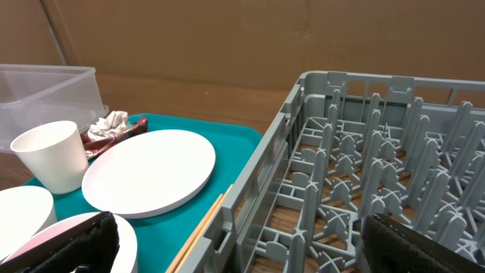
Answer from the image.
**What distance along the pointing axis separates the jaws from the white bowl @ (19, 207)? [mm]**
172

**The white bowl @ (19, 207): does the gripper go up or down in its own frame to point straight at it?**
down

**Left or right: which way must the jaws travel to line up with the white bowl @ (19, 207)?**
left

